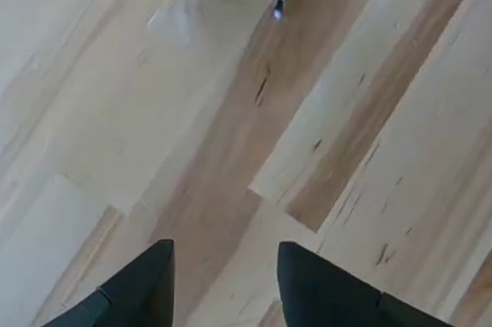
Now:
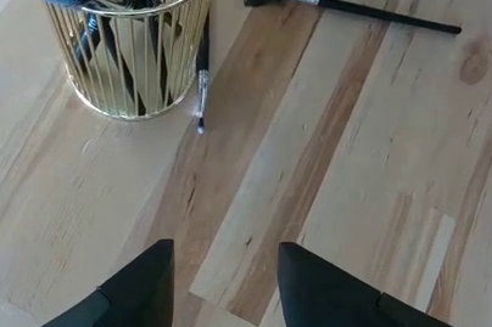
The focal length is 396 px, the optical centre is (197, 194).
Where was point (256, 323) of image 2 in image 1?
[314, 229]
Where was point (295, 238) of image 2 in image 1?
[367, 147]
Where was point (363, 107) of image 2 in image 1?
[469, 9]
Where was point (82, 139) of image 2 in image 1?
[149, 11]
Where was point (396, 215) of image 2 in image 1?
[482, 137]
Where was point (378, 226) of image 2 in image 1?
[460, 146]
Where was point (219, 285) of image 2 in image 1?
[280, 185]
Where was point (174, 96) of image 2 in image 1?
out of view
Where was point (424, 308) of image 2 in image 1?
out of view
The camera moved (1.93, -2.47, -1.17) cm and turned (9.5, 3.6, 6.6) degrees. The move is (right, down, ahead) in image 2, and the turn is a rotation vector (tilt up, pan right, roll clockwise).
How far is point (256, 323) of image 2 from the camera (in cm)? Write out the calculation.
Match in image 1: (314, 229)
Lens distortion: small
With the camera's turn undone = (314, 229) rotated by (-9.5, -3.6, -6.6) degrees = (297, 283)
Shift in x = 297 − 256 = 41 px
Pixels from centre = 297 − 197 = 100 px
Depth = (focal length × move right − pixels from centre × move ahead) ÷ shift = (396 × 1.93 − 100 × (-1.17)) ÷ 41 = (764.28 − (-117)) ÷ 41 = 881.28 ÷ 41 = 21.5 cm
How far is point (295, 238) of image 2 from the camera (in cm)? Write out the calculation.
Match in image 1: (367, 147)
Lens distortion: small
With the camera's turn undone = (367, 147) rotated by (-9.5, -3.6, -6.6) degrees = (334, 196)
Shift in y = 196 − 238 = -42 px
Pixels from centre = 196 − 194 = 2 px
Depth = (focal length × move down − pixels from centre × move ahead) ÷ shift = (396 × (-2.47) − 2 × (-1.17)) ÷ (-42) = (-978.12 − (-2.34)) ÷ (-42) = -975.78 ÷ (-42) = 23.2 cm
